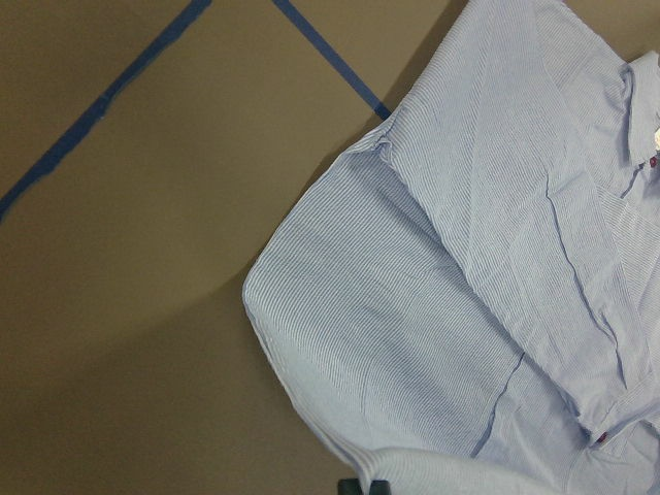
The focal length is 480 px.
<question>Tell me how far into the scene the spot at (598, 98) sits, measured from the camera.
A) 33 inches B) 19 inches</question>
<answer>B)</answer>
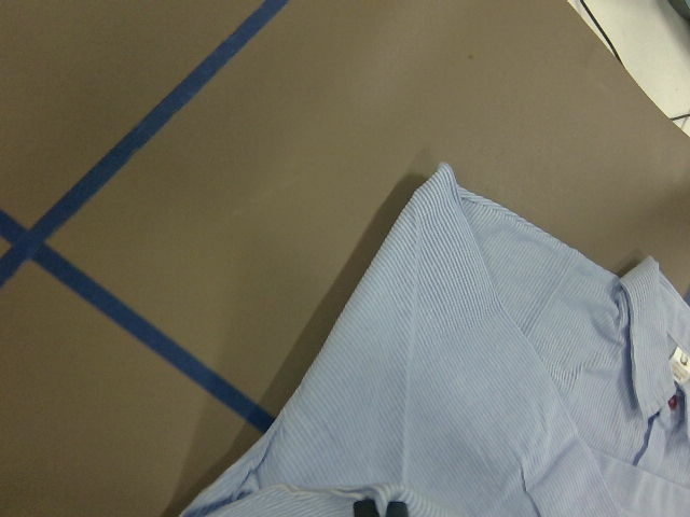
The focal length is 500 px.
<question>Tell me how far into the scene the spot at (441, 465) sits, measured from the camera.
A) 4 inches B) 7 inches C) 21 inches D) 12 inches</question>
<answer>D)</answer>
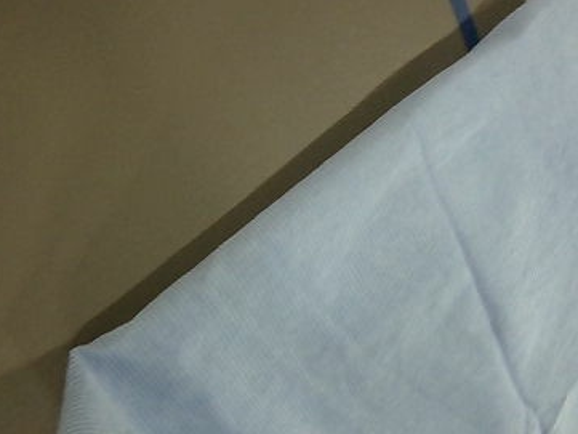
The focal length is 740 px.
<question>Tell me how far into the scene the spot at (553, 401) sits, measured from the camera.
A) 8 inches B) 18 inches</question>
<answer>B)</answer>
